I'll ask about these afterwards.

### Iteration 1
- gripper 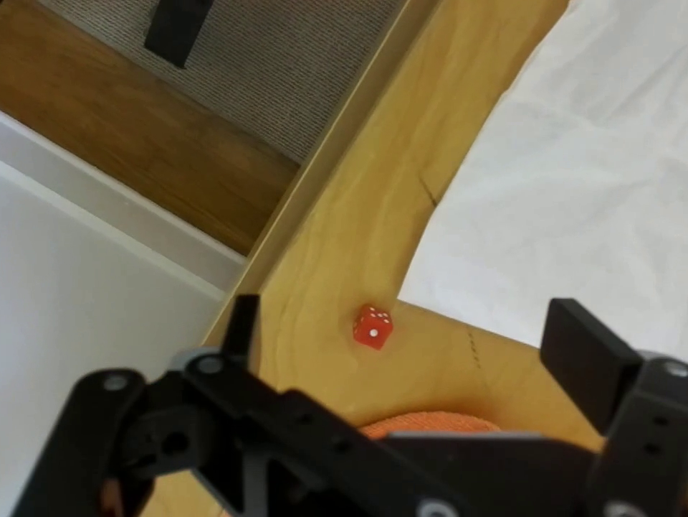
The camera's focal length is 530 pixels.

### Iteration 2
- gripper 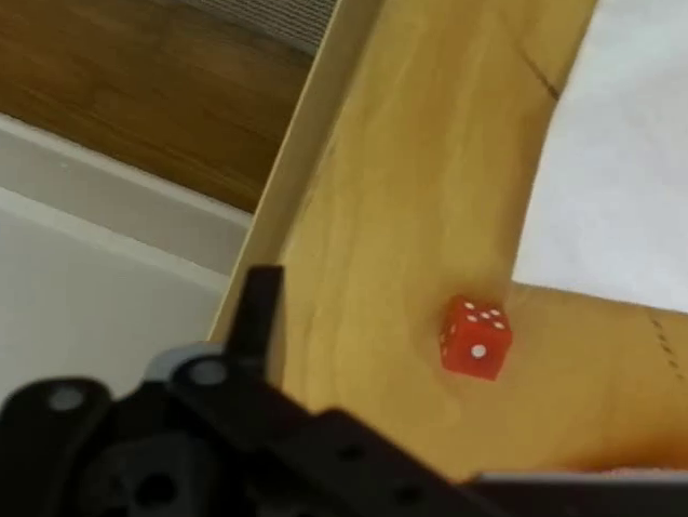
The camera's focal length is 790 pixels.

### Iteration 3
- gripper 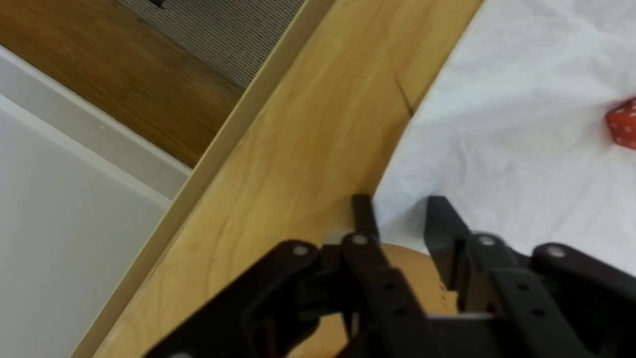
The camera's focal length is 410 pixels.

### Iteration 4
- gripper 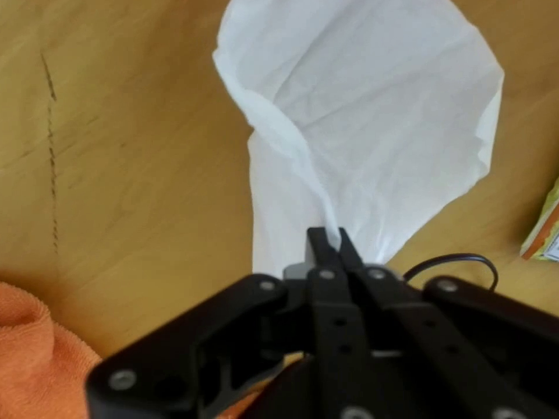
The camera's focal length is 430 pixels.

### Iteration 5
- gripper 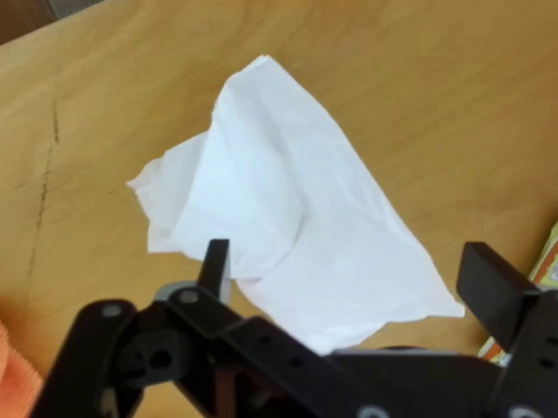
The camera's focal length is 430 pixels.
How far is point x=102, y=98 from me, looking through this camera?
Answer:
227mm
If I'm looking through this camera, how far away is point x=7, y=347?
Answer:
237mm
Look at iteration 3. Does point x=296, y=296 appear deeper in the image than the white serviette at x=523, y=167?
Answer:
No
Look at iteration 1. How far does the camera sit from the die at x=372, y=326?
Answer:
262mm
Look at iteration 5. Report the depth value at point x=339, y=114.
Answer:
250mm
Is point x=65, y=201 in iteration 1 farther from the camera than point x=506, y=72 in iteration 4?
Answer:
Yes
